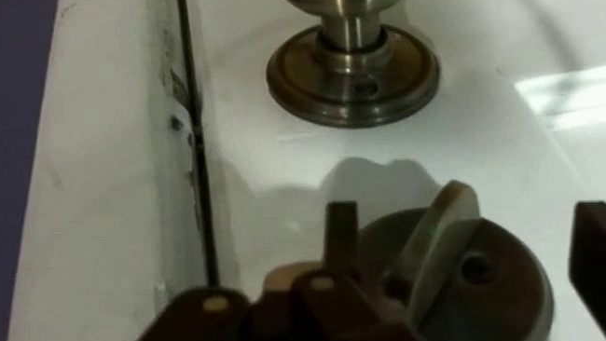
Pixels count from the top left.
<question>For this image, is the surface at (91, 1) less than 14 cm away from the camera? Answer yes or no.</question>
<answer>no</answer>
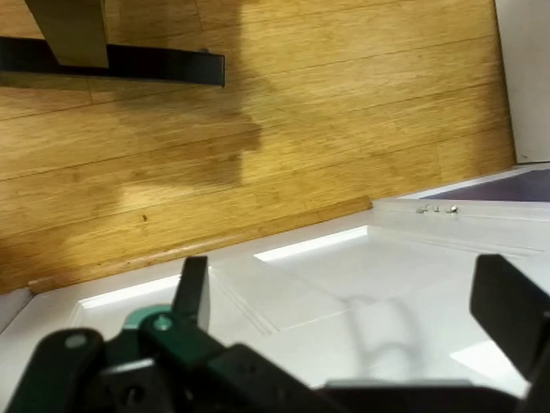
<question>For this image, is the surface at (157, 35) less than 60 cm away from the camera? Answer yes or no.</question>
<answer>no</answer>
